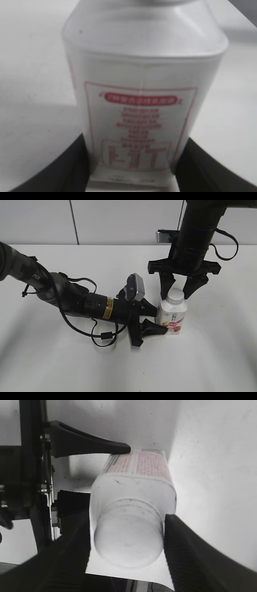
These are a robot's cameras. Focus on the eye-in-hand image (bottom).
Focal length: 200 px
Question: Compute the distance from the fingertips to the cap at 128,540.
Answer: approximately 17 mm

